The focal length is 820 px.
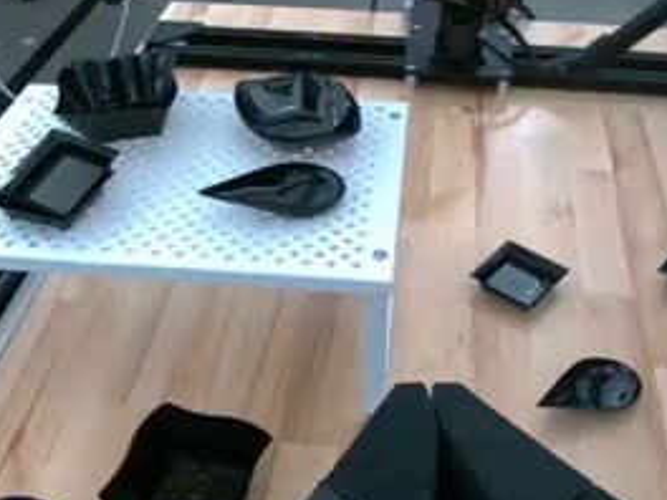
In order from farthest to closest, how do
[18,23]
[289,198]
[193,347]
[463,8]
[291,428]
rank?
[18,23] > [463,8] > [193,347] > [291,428] > [289,198]

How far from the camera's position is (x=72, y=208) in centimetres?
53.6

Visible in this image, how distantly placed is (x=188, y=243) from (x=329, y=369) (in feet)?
0.53

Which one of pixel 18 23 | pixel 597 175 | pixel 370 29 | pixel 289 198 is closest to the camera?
pixel 289 198

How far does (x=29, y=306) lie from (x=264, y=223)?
0.25m

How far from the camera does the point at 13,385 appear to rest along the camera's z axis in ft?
2.01

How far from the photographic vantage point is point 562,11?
2.97m

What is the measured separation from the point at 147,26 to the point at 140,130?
8.140 feet

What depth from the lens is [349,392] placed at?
1.973ft

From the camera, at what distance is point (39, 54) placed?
2794mm

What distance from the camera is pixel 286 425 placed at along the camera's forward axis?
0.58m

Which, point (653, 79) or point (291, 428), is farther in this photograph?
point (653, 79)

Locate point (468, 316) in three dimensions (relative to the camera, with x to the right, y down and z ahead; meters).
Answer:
(0.111, 0.055, 0.664)

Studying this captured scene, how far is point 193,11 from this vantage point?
3.633ft

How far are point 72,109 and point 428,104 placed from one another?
439 mm

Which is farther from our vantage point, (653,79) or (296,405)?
(653,79)

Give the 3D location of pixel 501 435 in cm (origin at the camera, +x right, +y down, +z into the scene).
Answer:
(1.8, 2.0, 8.5)

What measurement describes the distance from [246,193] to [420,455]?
460 millimetres

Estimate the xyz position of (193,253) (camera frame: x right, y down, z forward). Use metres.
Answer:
(-0.087, 0.003, 0.516)

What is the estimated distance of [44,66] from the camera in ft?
8.91

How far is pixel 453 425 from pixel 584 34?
1.04 meters

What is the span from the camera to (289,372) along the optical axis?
61.8cm

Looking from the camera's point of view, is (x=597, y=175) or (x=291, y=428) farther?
(x=597, y=175)
